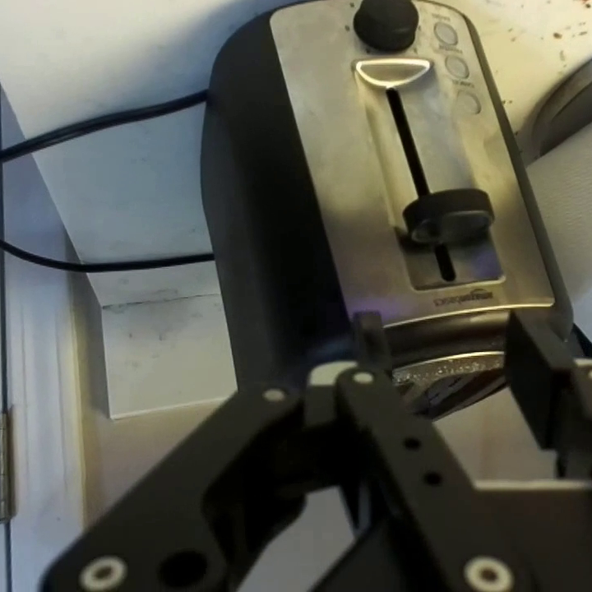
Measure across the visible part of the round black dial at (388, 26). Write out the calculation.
Real span: about 2.8 cm
Opposite edges: (353, 26), (417, 26)
Apparent span = 417 - 353 = 64 px
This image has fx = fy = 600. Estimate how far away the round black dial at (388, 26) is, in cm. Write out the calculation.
Depth = focal length * real span / apparent span = 600 * 2.8 / 64 = 26.2 cm
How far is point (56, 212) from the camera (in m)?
0.627
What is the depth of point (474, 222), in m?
0.234
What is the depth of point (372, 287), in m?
0.233
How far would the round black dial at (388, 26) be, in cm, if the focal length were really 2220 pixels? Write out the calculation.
Depth = focal length * real span / apparent span = 2220 * 2.8 / 64 = 97.1 cm
